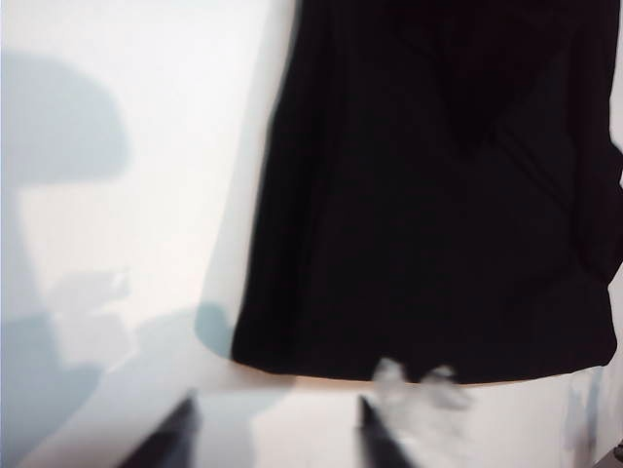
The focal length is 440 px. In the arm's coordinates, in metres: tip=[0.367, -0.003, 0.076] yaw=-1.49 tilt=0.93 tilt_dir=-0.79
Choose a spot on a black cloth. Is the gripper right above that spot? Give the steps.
Black cloth: at (438, 224)
Going straight down, the gripper lands at: (172, 369)
Error right in the image ≈ 0.142 m
Error up in the image ≈ 0.051 m
Image right, in the arm's axes = (cos(yaw), sin(yaw)) = (cos(-1.49), sin(-1.49)) = (0.081, -0.997)
Image up, in the arm's axes = (-sin(yaw), cos(yaw)) = (0.997, 0.081)
Move = error right × image right + error up × image up = 0.142 × (0.081, -0.997) + 0.051 × (0.997, 0.081) = (0.062, -0.137) m
Goal = tip + move = (0.367, -0.003) + (0.062, -0.137) = (0.429, -0.140) m
Length of the move = √(0.062² + (-0.137)²) = 0.150 m
Lined up (within 0.02 m)? 0.150 ≥ 0.02, so no
